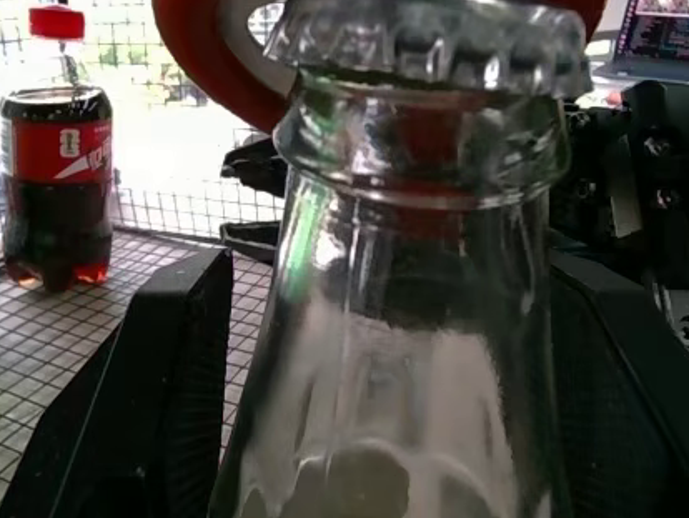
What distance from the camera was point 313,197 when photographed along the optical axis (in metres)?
0.07

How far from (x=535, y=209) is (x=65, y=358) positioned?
0.31m

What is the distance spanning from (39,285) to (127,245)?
0.252 ft

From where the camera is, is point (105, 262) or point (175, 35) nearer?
point (175, 35)

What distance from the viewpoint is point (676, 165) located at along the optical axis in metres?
0.13

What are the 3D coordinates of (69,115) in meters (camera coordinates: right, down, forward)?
(-0.154, -0.081, 0.358)

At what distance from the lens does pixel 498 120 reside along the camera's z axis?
6.7 centimetres

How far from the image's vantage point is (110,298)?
395 millimetres

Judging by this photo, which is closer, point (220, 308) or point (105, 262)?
point (220, 308)

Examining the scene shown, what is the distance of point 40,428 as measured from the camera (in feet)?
0.22

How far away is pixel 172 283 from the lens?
0.08m

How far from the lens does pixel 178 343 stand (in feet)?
0.24

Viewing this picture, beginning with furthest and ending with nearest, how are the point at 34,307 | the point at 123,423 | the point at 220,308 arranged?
the point at 34,307, the point at 220,308, the point at 123,423

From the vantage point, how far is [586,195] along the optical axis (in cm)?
14.5

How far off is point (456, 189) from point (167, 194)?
0.50 meters

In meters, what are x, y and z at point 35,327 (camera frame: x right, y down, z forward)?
(-0.171, 0.038, 0.358)

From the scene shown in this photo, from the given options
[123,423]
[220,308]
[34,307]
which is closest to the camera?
[123,423]

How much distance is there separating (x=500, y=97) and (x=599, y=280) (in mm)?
31

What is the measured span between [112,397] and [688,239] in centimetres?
11.1

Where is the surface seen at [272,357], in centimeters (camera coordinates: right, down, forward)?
(-0.8, 1.1, 7.6)

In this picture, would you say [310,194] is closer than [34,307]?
Yes

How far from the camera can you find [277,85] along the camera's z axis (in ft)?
0.26

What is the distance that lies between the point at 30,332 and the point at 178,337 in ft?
1.05
